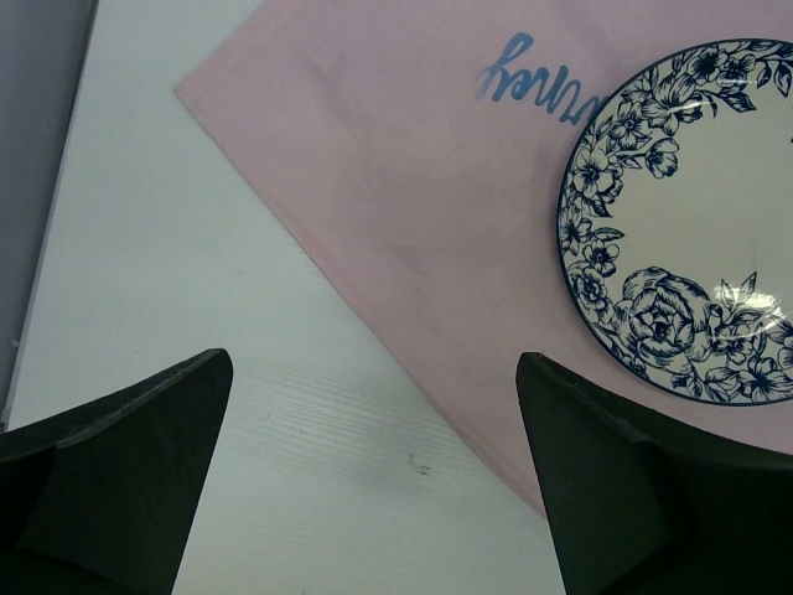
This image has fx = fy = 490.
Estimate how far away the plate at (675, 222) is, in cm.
29.3
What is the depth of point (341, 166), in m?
0.313
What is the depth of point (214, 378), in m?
0.137
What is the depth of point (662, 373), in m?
0.292
